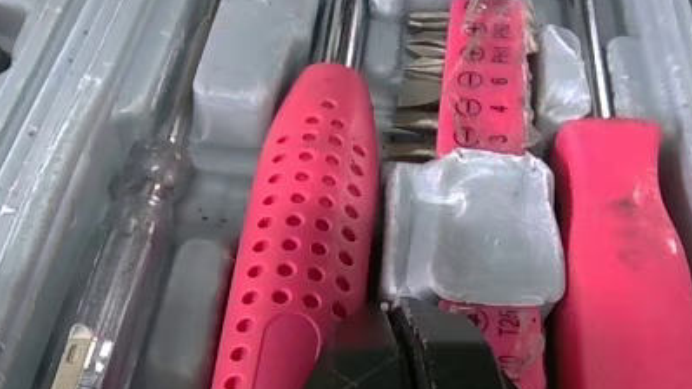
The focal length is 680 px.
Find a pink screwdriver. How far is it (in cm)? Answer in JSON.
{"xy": [640, 377], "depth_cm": 9.5}
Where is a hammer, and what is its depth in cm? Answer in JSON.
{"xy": [312, 204], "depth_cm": 10.7}
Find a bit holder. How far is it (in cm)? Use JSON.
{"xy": [473, 65], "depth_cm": 13.0}
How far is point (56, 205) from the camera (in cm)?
10.8
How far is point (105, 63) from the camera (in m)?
0.127
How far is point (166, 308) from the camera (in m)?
0.104
